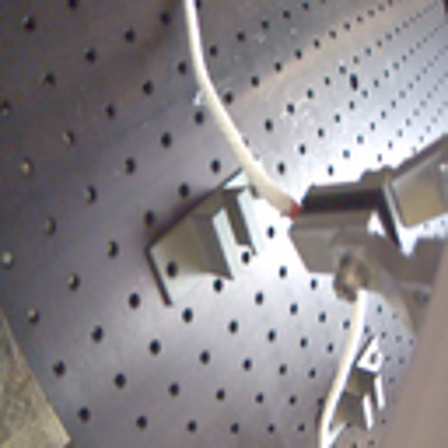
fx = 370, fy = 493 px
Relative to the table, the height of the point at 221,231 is 2.9 centimeters.
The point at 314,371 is 0.0 centimeters above the table.
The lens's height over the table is 19.2 centimeters.
